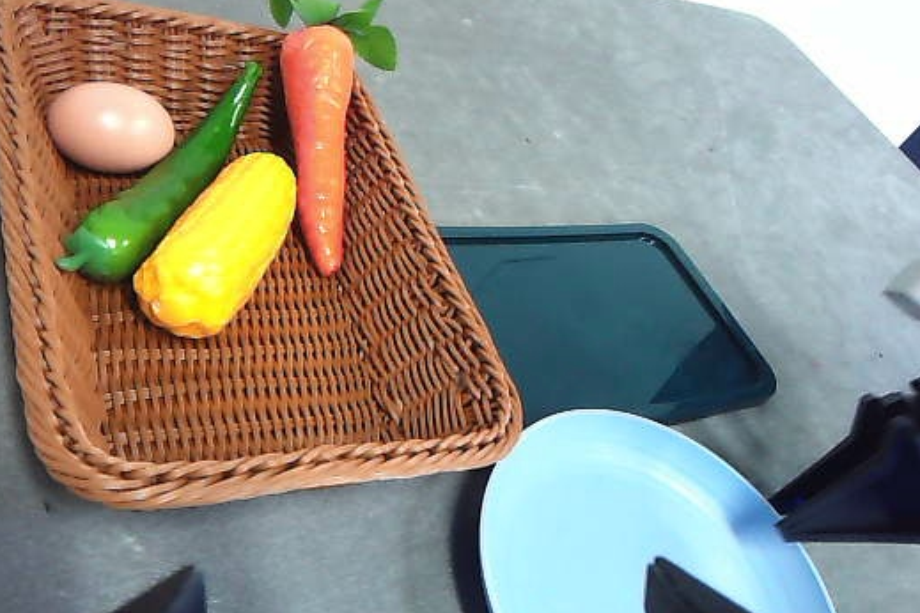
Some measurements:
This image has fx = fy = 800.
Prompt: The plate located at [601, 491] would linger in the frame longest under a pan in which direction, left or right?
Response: right

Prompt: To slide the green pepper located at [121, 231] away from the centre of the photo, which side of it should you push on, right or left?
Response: right

